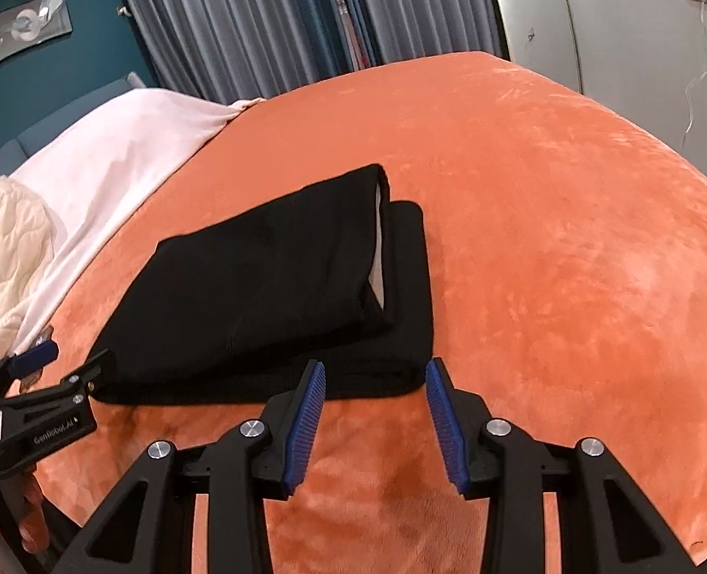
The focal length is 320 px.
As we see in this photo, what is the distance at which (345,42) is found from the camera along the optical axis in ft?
5.130

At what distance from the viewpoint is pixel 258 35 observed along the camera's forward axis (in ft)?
5.122

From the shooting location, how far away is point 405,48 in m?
1.568

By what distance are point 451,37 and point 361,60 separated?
0.580 m

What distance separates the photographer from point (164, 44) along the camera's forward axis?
1555 millimetres

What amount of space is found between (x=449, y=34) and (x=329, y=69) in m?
0.784

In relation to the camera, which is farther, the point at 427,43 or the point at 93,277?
the point at 427,43

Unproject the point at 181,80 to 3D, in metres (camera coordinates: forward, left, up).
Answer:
(1.789, 1.296, 1.505)

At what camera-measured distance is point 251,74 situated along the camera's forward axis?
5.779 ft

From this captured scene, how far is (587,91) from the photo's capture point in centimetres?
130.5

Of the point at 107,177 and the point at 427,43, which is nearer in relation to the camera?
the point at 107,177

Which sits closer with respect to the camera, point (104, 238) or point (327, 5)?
point (104, 238)

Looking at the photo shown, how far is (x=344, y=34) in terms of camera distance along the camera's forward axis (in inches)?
59.95

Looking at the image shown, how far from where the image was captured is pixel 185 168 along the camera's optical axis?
878mm

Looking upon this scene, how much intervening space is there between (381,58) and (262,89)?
32.08 inches

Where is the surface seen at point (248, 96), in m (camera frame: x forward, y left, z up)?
(1.874, 0.740, 1.296)

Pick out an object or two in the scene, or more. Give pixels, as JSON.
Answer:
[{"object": "pants", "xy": [271, 294]}]

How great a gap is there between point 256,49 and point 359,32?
680 millimetres
